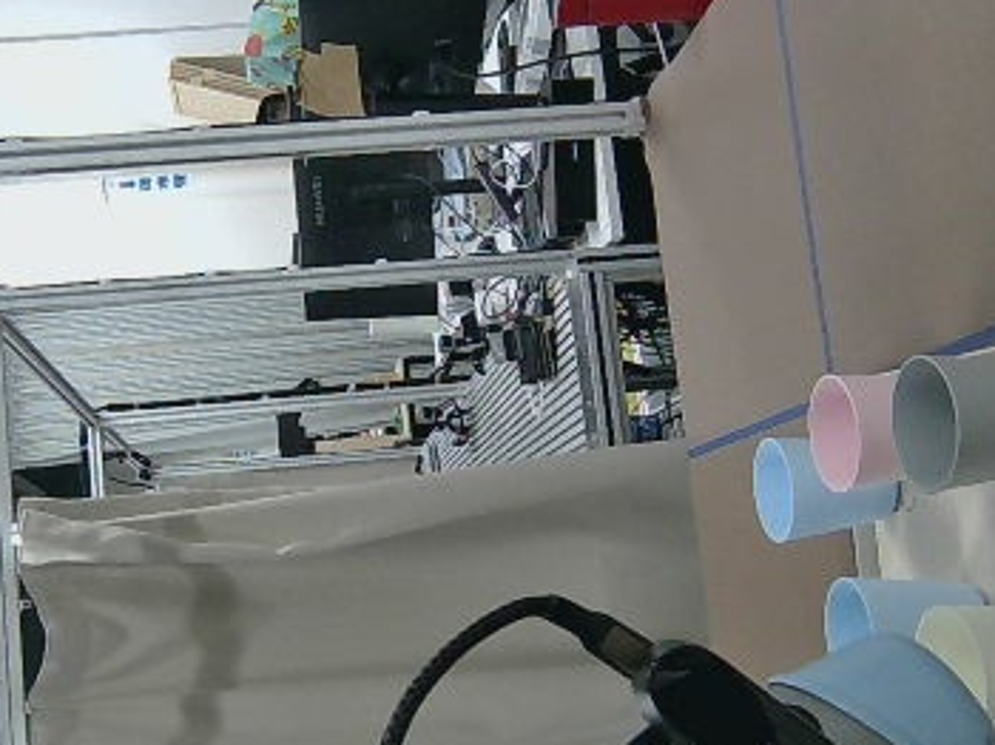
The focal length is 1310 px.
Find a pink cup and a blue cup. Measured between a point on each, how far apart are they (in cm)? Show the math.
Pink cup: at (854, 405), depth ≈ 81.2 cm
Blue cup: at (859, 604), depth ≈ 83.6 cm
Gap in the image plane ≈ 12.7 cm
Depth gap = 83.6 − 81.2 = 2.4 cm
Total distance = √(gap in the image plane² + depth gap²) = √(12.7² + 2.4²) = 12.9 cm
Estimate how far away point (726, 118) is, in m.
1.230
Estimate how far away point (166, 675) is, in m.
1.959
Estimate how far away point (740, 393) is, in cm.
125.1
